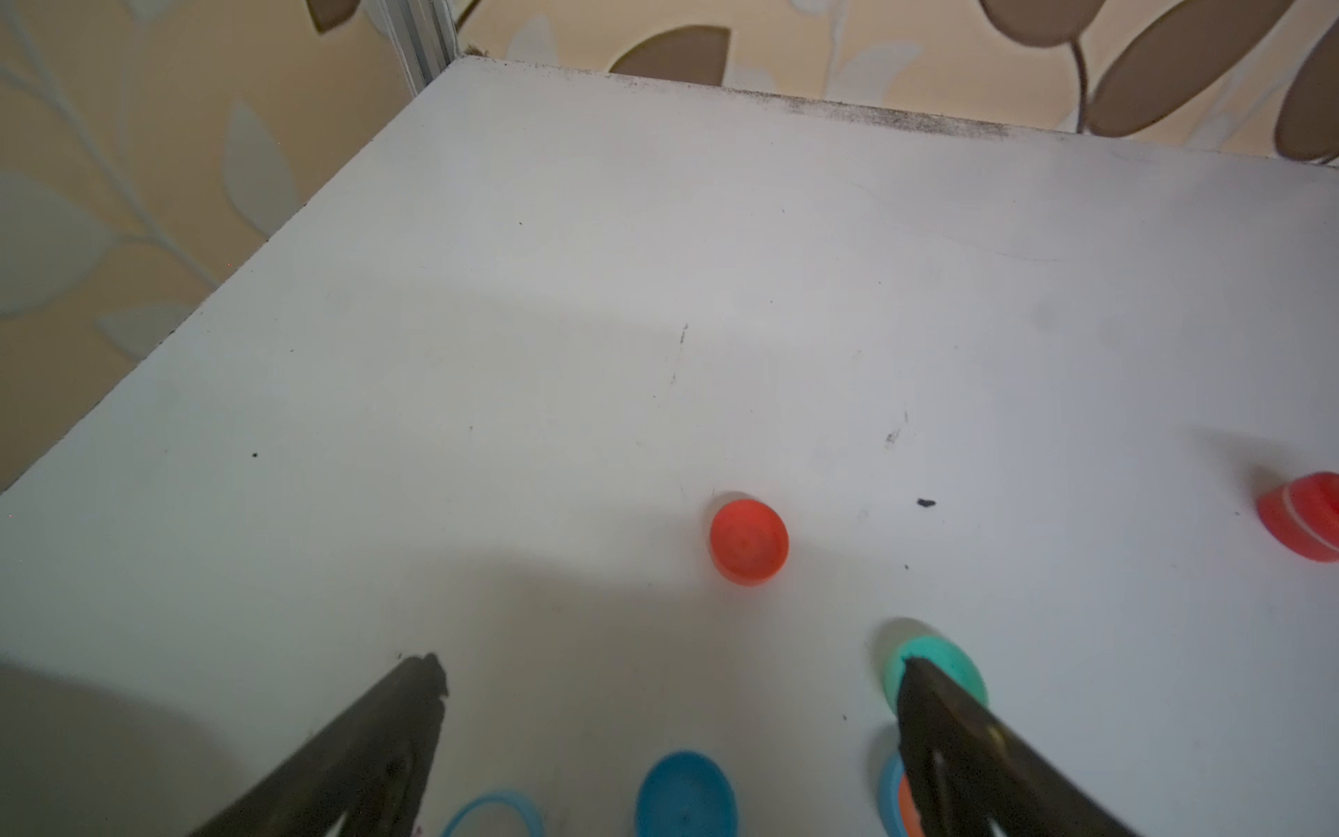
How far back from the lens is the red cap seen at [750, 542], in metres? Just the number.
0.161
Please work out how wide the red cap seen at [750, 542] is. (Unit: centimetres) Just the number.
2.7
